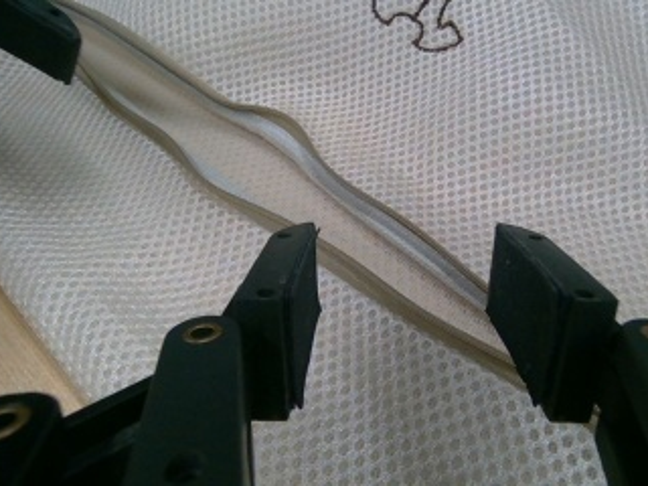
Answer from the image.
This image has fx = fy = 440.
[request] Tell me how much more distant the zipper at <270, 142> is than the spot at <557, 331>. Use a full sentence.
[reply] With the spot at <557, 331> set to zero depth, the zipper at <270, 142> sits at 11.3cm.
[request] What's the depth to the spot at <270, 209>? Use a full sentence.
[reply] From the lens, the spot at <270, 209> is about 16.6cm away.
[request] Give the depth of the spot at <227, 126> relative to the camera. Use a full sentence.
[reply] Seen from the camera, the spot at <227, 126> lies at a depth of 19.4cm.
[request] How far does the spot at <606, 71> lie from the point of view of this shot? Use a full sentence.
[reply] The z-distance from the camera to the spot at <606, 71> is 16.5cm.
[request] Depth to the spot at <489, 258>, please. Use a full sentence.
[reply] From the viewpoint of this photo, the spot at <489, 258> is 14.3cm away.
